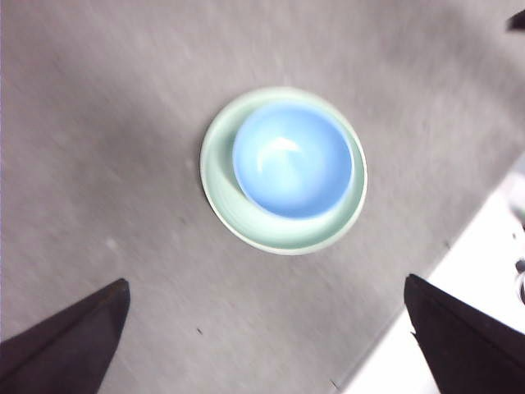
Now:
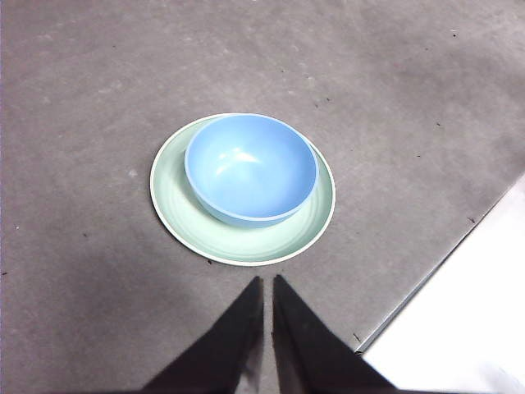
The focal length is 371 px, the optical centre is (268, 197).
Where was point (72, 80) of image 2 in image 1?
[25, 131]
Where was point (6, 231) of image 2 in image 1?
[6, 327]
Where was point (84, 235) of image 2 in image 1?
hidden
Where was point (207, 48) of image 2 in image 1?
[166, 57]
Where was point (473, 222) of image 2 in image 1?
[447, 246]
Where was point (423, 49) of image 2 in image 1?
[416, 16]
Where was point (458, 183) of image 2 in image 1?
[438, 202]
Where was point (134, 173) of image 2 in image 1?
[113, 243]
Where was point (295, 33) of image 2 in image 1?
[267, 14]
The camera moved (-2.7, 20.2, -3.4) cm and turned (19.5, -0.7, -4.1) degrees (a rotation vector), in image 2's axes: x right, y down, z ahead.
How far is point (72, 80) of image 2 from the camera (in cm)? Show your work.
Same point in image 1: (25, 131)
Lens distortion: small
Corrected for the turn = (25, 131) rotated by (-19.5, 0.7, 4.1) degrees = (34, 242)
Shift in y = 242 - 80 = 162 px
Pixels from centre = 242 - 197 = 45 px
Depth = (focal length * move down - pixels from centre * move ahead) / shift = (371 * 20.2 - 45 * (-3.4)) / 162 = (7494.2 - (-153)) / 162 = 7647.2 / 162 = 47.2 cm
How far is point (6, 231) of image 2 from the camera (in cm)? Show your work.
Same point in image 1: (6, 327)
Lens distortion: small
Corrected for the turn = (6, 327) rotated by (-19.5, 0.7, 4.1) degrees = (-53, 468)
Shift in y = 468 - 231 = 237 px
Pixels from centre = 468 - 197 = 271 px
Depth = (focal length * move down - pixels from centre * move ahead) / shift = (371 * 20.2 - 271 * (-3.4)) / 237 = (7494.2 - (-921.4)) / 237 = 8415.6 / 237 = 35.5 cm
